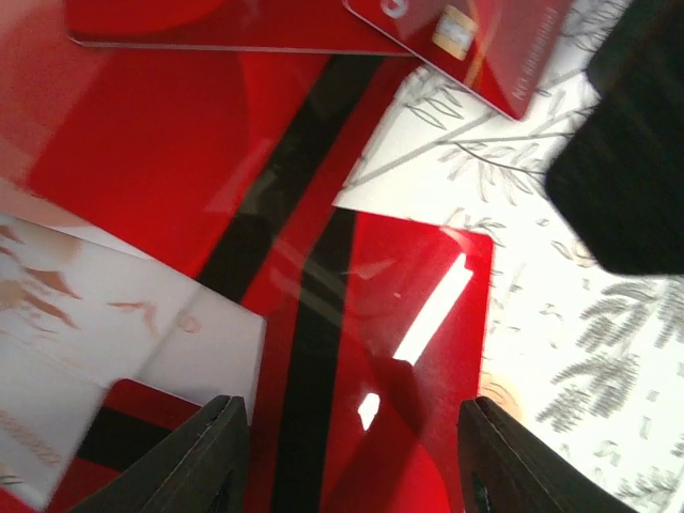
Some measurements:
Input: How much distance lies between the point at (x=306, y=186) and the point at (x=134, y=453), point to point (centimetres)?
Output: Around 6.6 cm.
Input: What's the extra depth of the point at (x=561, y=59) beyond the point at (x=134, y=453) (centimetres)?
Output: The point at (x=561, y=59) is farther by 2.8 cm.
Input: How far does the camera sit from the point at (x=607, y=65) (centimetres)?
Output: Roughly 8.9 cm from the viewpoint.
